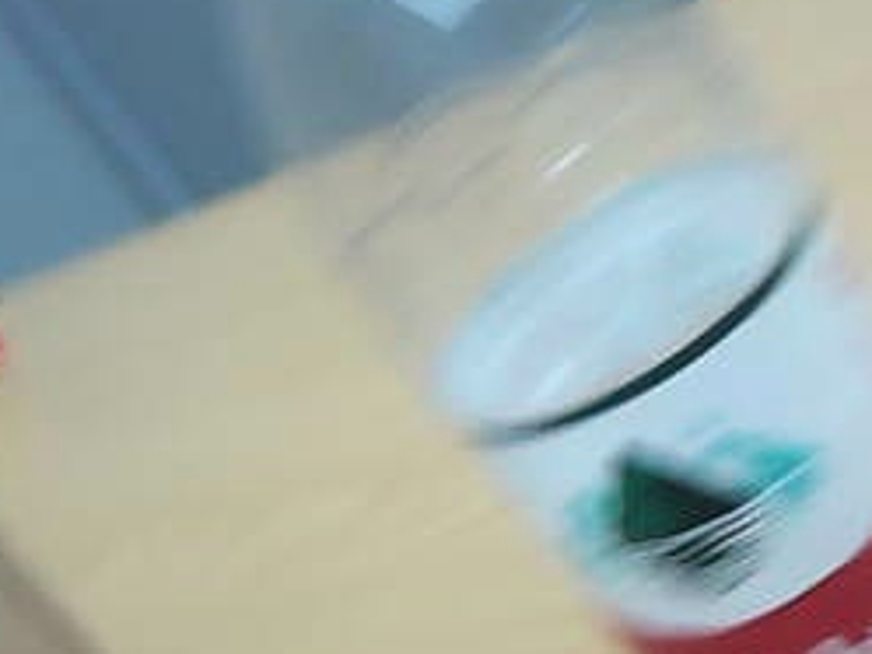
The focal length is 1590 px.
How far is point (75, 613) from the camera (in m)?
0.614
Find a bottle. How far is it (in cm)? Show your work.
Location: (618, 285)
Edge pixels: (458, 426), (808, 187)
Apparent size = sqrt((808 - 458)^2 + (426 - 187)^2) = 424 px
Actual size ≈ 5.6 cm
Distance = focal length * actual size / apparent size = 1590 * 5.6 / 424 = 21.0 cm
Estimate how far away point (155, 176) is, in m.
2.854
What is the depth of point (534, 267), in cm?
19.9
